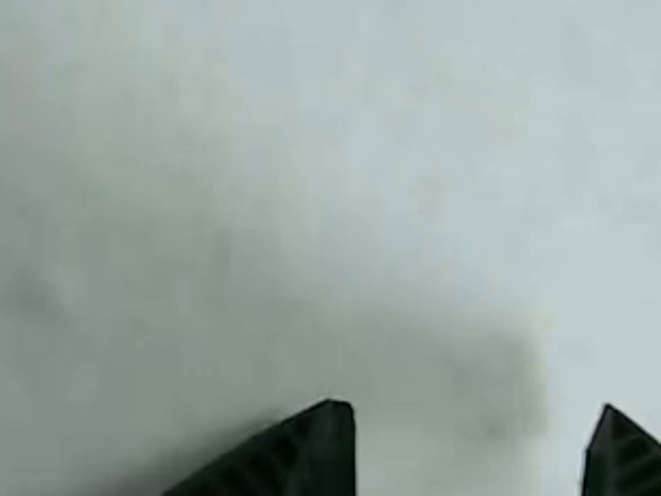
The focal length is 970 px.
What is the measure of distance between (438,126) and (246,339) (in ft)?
0.126

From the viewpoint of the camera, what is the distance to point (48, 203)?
0.408 ft

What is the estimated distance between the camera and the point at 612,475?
0.110 meters

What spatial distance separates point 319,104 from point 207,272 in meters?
0.027

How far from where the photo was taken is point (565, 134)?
13.5cm

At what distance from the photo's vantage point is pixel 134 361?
0.125 metres

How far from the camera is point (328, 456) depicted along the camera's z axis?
119 millimetres

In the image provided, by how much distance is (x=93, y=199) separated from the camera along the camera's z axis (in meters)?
0.125

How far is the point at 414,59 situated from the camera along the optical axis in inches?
5.18

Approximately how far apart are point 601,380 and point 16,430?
0.078m

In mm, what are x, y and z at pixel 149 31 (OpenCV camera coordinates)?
(-23, -27, 127)

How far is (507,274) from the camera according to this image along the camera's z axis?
0.436 feet

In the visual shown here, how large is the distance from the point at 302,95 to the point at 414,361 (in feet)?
0.126

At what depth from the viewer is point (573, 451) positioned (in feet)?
0.439

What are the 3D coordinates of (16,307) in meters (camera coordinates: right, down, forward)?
(-0.039, 0.007, 0.124)

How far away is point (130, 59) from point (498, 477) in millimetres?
74

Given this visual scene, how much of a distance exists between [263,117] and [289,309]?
25 millimetres

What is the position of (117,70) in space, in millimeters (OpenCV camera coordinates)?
(-27, -22, 126)
